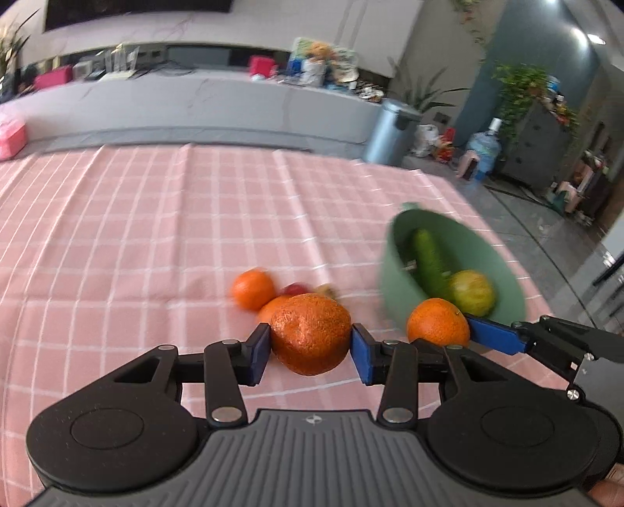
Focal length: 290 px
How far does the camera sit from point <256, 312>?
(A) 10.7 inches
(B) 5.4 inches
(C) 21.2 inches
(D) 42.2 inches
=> A
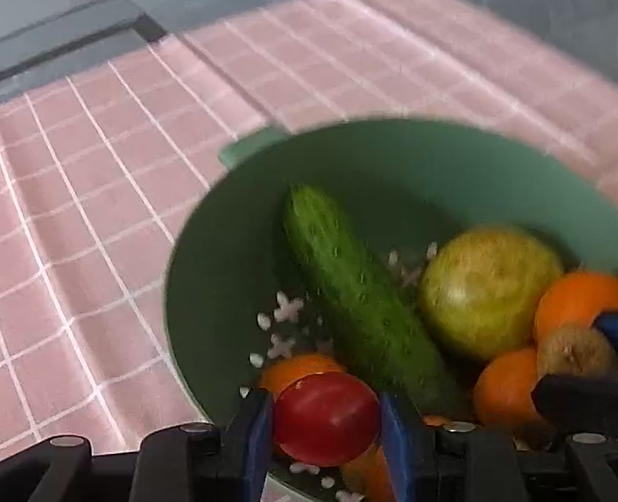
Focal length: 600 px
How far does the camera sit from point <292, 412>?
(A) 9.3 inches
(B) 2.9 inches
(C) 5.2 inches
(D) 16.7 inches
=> C
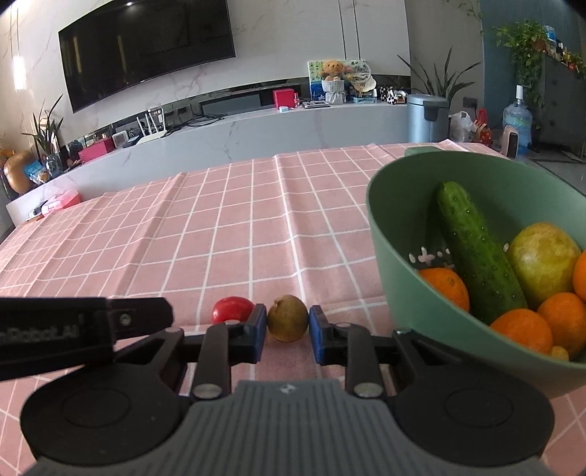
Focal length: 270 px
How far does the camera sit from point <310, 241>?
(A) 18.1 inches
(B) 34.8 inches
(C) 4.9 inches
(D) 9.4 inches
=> D
